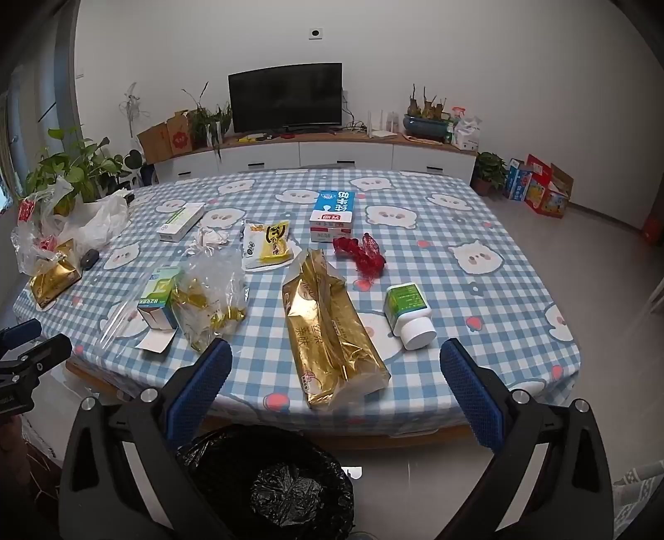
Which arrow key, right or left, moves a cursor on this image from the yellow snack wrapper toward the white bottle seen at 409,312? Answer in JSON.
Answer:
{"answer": "right"}
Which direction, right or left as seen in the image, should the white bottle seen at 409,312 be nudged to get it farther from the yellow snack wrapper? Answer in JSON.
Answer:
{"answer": "right"}
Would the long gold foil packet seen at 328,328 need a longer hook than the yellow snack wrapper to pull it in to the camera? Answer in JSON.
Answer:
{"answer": "no"}
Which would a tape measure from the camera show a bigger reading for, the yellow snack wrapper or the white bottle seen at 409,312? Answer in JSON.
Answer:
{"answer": "the yellow snack wrapper"}
